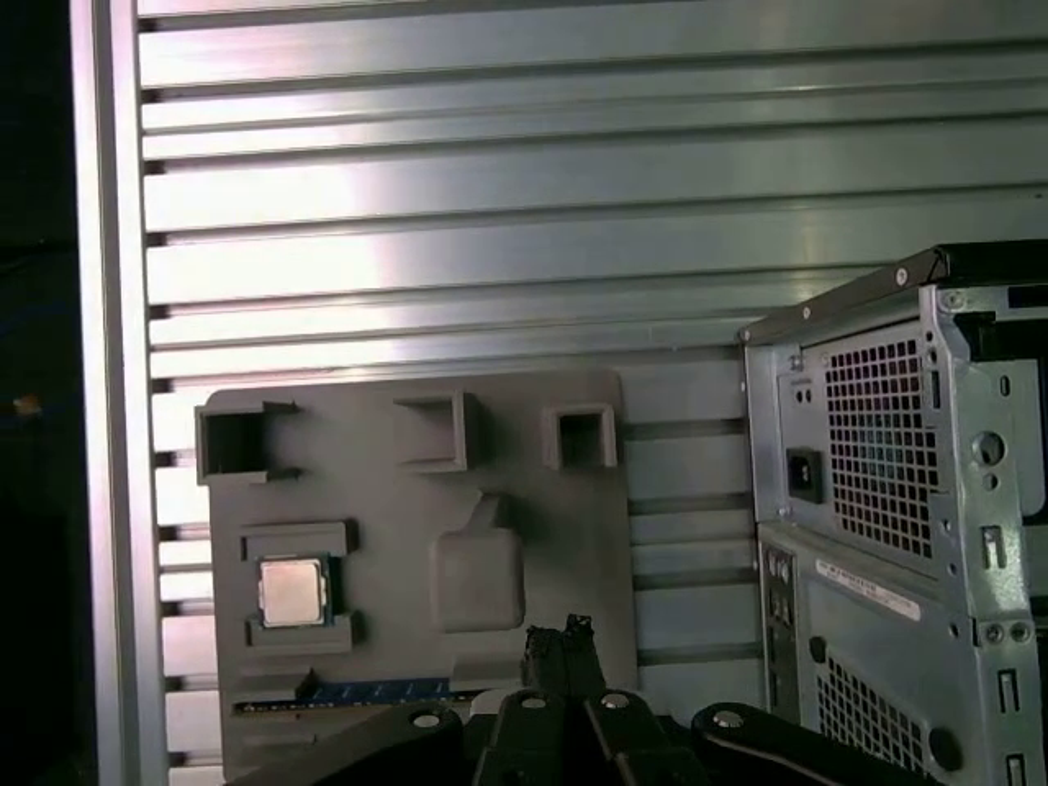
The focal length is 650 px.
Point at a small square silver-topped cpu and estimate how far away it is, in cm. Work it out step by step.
Position in the image: (292, 582)
Opposite edges: (259, 592), (326, 592)
Size in pixels = 326 - 259 = 67 px
Real size: about 3.4 cm
Depth = focal length * real size / size in pixels = 650 * 3.4 / 67 = 33.0 cm
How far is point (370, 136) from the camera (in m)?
0.35
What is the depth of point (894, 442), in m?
0.23
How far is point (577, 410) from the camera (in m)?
0.30
